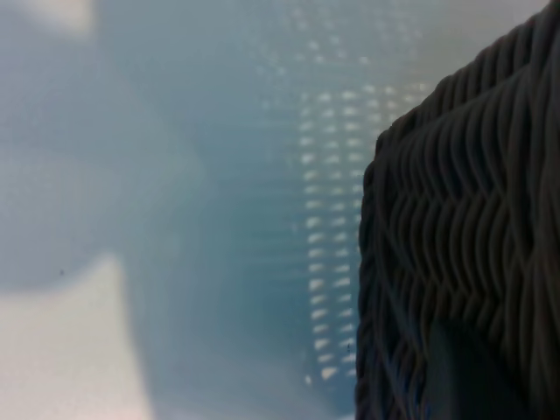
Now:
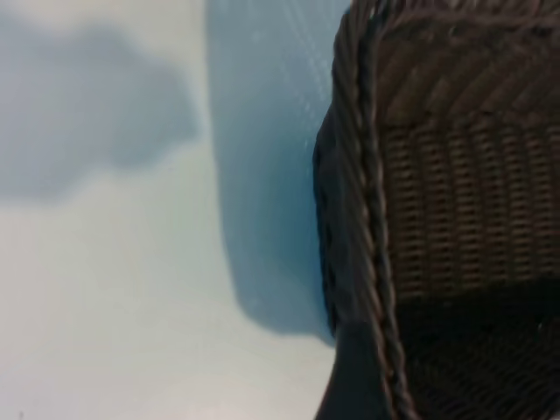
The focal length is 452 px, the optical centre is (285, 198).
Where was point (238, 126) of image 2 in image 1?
[196, 175]
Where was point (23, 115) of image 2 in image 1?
out of view
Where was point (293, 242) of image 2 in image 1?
[270, 351]
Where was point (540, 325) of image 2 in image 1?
out of view
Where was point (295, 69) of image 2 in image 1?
[287, 90]
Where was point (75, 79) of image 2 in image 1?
out of view
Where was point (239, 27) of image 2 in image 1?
[206, 19]
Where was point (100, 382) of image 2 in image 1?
out of view
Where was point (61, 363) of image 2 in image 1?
out of view
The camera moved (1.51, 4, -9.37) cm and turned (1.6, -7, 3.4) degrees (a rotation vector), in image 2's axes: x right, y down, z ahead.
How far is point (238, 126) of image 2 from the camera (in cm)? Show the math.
Same point in image 1: (196, 175)
Lens distortion: small
Without the rotation = (196, 175) rotated by (-1.6, 7, -3.4) degrees = (252, 192)
Parallax in y = 192 - 126 = 66 px
Pixels from centre = 192 - 198 = -6 px
Depth = (focal length × move down - pixels from centre × move ahead) / parallax = (452 × 4 - (-6) × (-9.37)) / 66 = (1808 - 56.22) / 66 = 1751.78 / 66 = 26.5 cm
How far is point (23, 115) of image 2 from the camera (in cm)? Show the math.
Same point in image 1: out of view, so can't triangulate
Depth by eye ≈ 22.6 cm
